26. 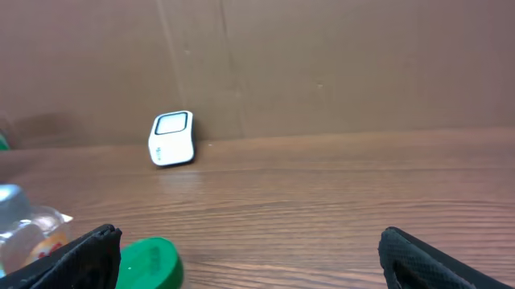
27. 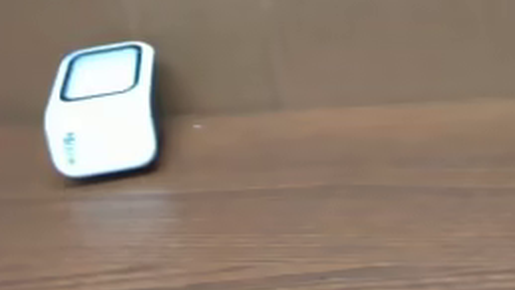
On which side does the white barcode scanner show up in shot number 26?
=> Left.
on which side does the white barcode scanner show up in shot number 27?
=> Left.
